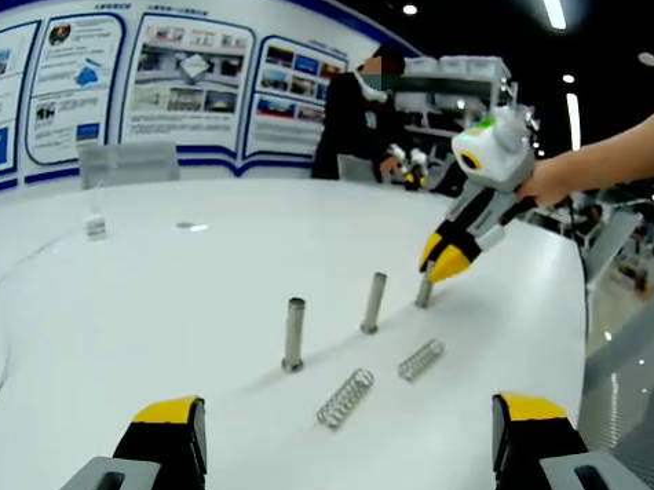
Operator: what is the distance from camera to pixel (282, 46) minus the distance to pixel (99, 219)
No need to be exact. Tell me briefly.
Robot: Pixel (282, 46) is 1705 millimeters farther back.
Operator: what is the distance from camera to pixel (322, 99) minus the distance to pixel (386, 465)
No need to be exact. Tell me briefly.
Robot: Pixel (322, 99) is 2398 millimeters farther back.
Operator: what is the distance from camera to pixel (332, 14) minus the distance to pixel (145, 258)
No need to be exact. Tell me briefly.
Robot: Pixel (332, 14) is 1832 millimeters farther back.
